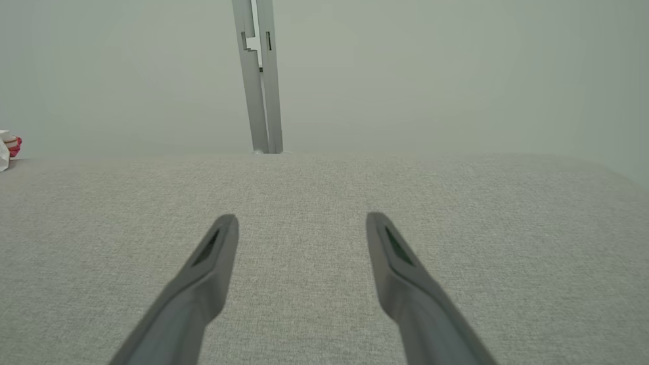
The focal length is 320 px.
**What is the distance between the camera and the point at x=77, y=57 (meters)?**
0.690

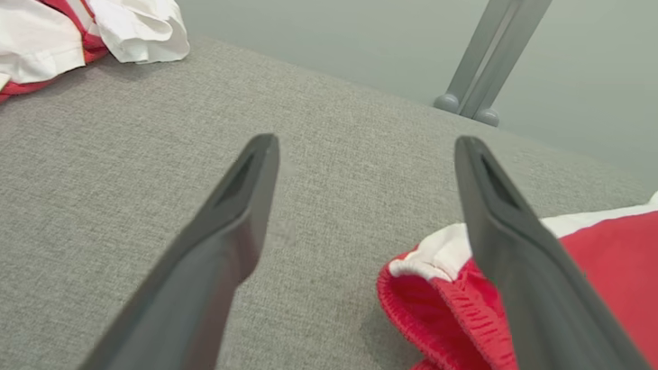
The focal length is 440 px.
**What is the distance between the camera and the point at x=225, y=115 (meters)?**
0.299

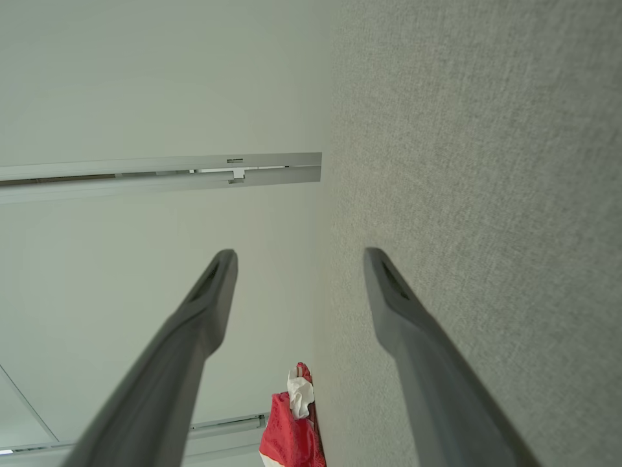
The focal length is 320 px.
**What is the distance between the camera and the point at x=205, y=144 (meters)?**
0.683

